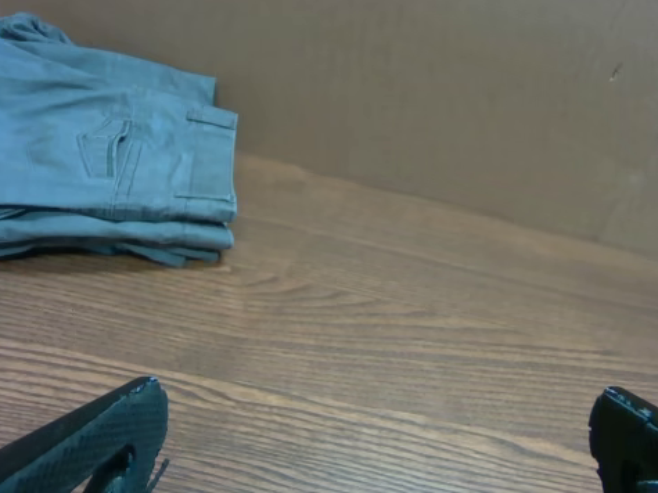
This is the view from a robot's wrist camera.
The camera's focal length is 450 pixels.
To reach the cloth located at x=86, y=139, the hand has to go left.
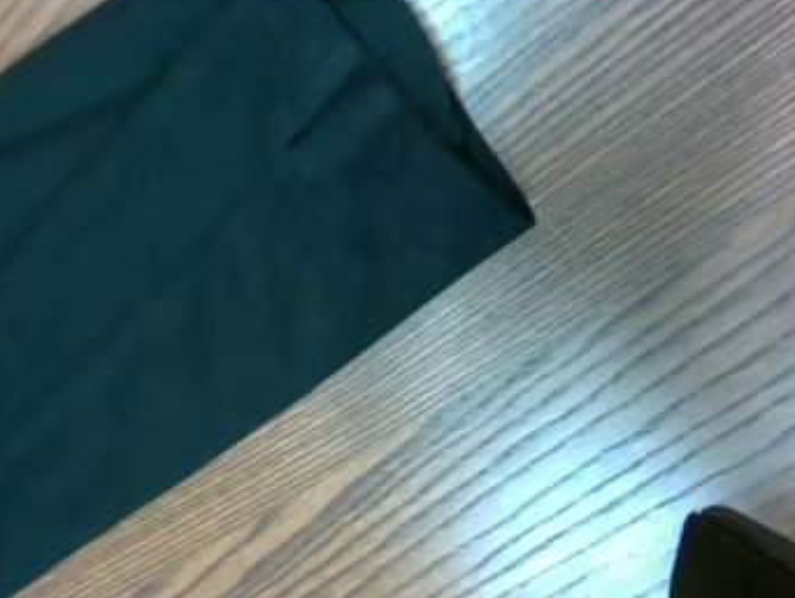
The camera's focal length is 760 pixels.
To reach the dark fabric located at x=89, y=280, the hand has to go left.
